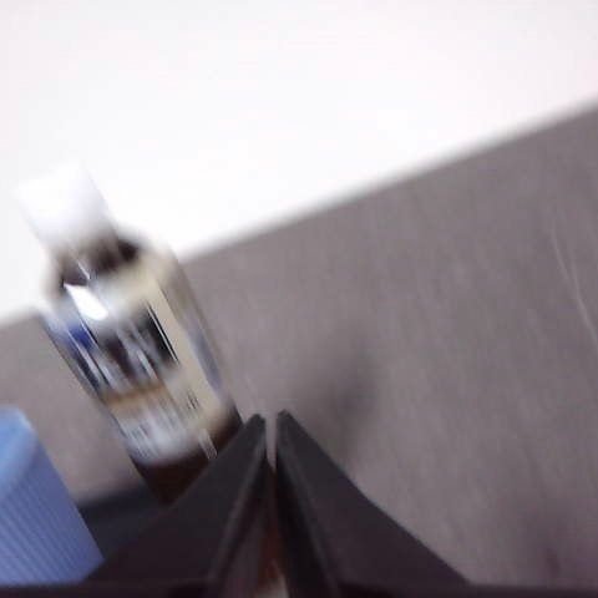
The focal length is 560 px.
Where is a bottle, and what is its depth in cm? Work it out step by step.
Position in the image: (121, 317)
Edge pixels: (67, 362), (187, 282)
Apparent span = sqrt((187 - 67)**2 + (362 - 282)**2) = 144 px
True span ~ 5.9 cm
Depth = focal length * true span / apparent span = 560 * 5.9 / 144 = 22.9 cm
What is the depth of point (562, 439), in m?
0.294
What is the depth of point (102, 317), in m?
0.216
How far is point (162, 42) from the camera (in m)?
0.606
